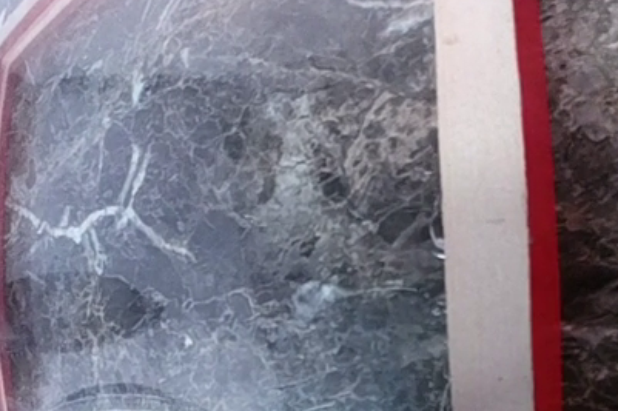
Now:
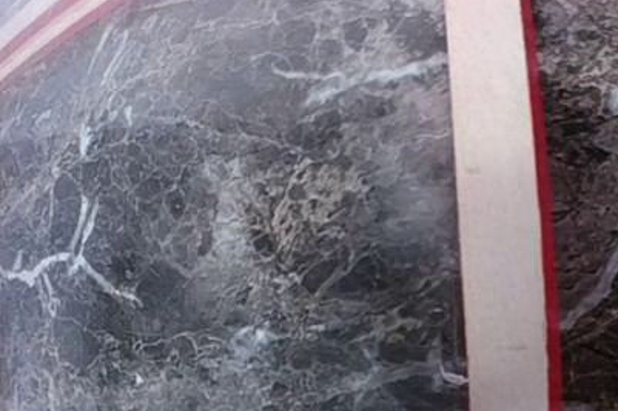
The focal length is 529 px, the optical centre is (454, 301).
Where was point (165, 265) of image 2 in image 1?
[221, 215]
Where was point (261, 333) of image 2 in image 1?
[327, 289]
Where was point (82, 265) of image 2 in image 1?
[131, 218]
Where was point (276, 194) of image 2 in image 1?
[350, 133]
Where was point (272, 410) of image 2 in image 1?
[336, 377]
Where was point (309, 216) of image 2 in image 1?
[387, 156]
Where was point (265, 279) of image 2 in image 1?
[335, 228]
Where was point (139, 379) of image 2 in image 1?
[188, 341]
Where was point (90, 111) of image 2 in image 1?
[144, 57]
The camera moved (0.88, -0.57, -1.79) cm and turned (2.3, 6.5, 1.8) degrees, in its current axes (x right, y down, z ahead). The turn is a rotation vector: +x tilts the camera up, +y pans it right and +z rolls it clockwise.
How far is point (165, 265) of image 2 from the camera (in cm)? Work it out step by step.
Same point in image 1: (221, 215)
Lens distortion: too large to triangulate
Depth by eye ≈ 15.3 cm
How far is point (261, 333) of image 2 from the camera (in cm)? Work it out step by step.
Same point in image 1: (327, 289)
Lens distortion: too large to triangulate
Depth by eye ≈ 14.1 cm
